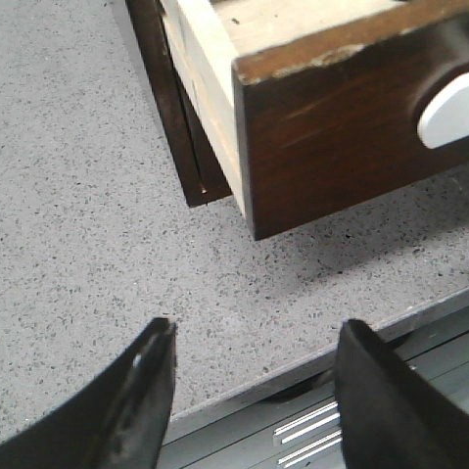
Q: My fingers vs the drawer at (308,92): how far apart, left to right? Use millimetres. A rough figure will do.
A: Right: 14 mm.
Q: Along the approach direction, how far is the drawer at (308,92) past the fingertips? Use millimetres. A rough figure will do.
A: 25 mm.
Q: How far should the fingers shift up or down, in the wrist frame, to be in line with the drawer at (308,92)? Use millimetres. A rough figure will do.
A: Up: 58 mm.
